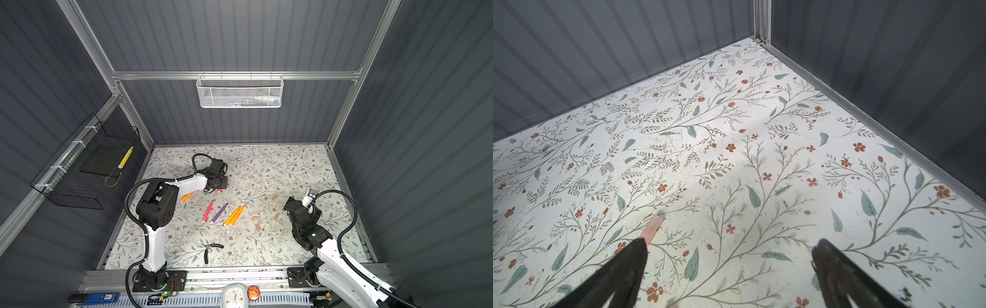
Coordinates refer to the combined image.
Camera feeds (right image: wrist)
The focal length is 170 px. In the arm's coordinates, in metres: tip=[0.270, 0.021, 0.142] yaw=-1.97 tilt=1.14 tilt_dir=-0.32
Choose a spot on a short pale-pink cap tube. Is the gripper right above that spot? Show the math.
Short pale-pink cap tube: pixel (652, 229)
Where the gripper would land: (748, 273)
Error right in the picture ~ -0.126 m
Error up in the picture ~ 0.048 m
Picture right, in the arm's axes = (cos(yaw), sin(yaw)) = (cos(-1.97), sin(-1.97)) = (-0.389, -0.921)
Picture up, in the arm's axes = (-sin(yaw), cos(yaw)) = (0.921, -0.389)
Move = error right * picture right + error up * picture up = -0.126 * (-0.389, -0.921) + 0.048 * (0.921, -0.389) = (0.093, 0.097) m
Target = tip + move = (0.270, 0.021) + (0.093, 0.097) = (0.363, 0.118) m
Length of the move = sqrt(0.093**2 + 0.097**2) = 0.134 m
Lined up (within 0.02 m)? 0.134 >= 0.02, so no
